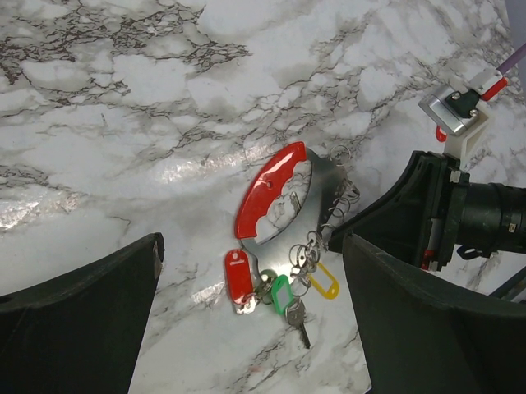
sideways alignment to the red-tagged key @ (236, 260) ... Left: 1.9 cm.
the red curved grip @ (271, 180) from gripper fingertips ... 16.4 cm.
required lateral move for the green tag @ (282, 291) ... Right.
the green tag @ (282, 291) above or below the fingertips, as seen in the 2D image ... Below.
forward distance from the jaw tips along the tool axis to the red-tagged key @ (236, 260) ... 6.1 cm.
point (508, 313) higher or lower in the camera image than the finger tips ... Lower.
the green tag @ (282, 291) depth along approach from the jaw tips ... 4.7 cm.
